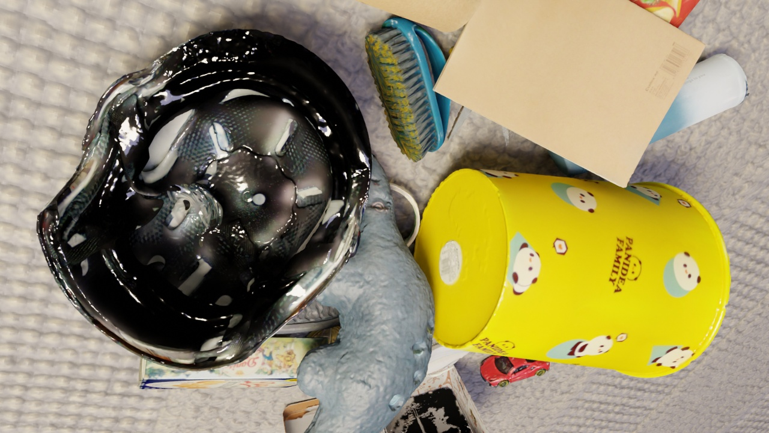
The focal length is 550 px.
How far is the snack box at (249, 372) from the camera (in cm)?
61.5
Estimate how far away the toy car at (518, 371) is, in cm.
84.1
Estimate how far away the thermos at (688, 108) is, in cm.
62.6
